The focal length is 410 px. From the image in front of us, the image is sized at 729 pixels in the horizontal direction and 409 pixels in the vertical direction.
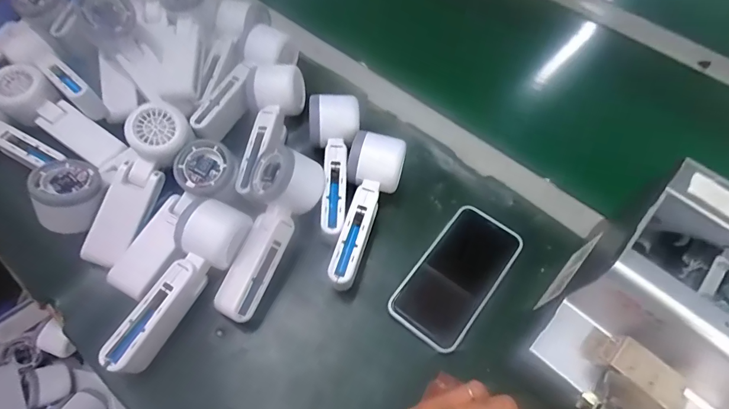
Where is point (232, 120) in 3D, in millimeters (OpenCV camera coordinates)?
(-151, -96, 474)

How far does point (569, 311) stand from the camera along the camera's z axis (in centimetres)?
32.0

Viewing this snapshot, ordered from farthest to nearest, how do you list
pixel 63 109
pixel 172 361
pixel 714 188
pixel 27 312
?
pixel 27 312, pixel 63 109, pixel 172 361, pixel 714 188

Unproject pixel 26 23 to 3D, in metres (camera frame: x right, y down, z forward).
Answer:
(-0.375, -0.201, 0.459)

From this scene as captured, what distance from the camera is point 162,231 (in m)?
0.407

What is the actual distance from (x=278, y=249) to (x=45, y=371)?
20.41 inches

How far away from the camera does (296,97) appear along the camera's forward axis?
467 mm

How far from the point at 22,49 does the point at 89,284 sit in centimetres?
25.5

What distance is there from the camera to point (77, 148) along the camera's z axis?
1.480 ft

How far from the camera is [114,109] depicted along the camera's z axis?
1.561 ft

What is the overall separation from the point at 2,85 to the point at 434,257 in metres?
0.474

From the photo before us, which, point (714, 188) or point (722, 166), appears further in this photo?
point (722, 166)

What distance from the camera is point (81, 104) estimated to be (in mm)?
430

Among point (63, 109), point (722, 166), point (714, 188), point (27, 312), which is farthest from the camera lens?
point (27, 312)

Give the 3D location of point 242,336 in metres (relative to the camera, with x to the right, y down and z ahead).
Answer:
(-0.115, 0.124, 0.389)

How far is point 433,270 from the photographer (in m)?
0.411

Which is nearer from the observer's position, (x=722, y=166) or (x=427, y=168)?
(x=427, y=168)

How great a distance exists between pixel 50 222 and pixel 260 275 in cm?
20.8

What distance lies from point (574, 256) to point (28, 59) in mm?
599

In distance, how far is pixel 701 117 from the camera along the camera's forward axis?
1.826 ft

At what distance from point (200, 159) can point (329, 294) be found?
0.183 m

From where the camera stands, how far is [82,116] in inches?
17.55
